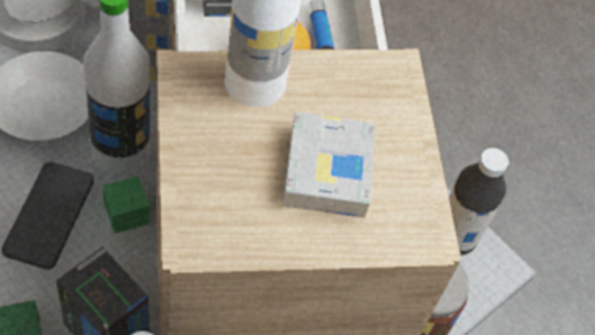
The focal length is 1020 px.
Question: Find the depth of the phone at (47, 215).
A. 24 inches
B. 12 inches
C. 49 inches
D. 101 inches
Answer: C

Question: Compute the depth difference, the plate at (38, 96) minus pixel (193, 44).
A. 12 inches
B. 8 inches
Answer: B

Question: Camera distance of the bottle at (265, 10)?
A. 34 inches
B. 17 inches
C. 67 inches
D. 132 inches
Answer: A

